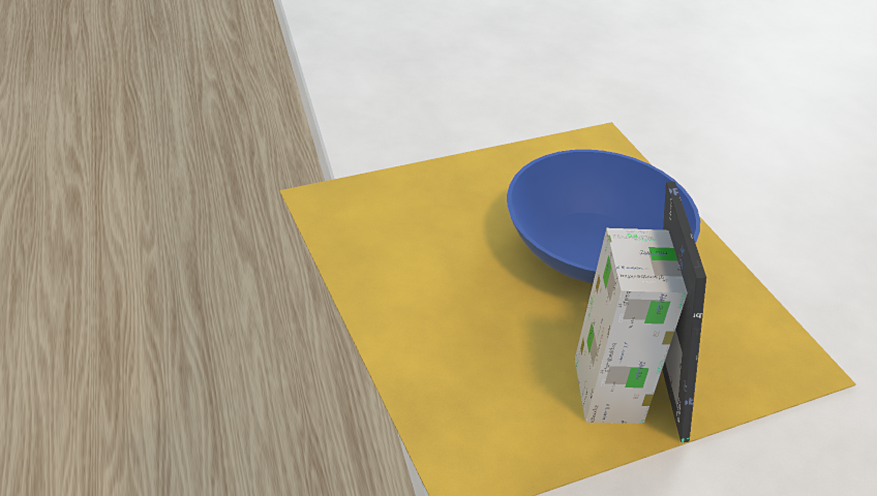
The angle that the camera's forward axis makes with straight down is 48°.
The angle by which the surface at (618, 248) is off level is 0°.
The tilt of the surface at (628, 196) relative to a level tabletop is 48°.
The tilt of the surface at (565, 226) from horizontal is 1°.
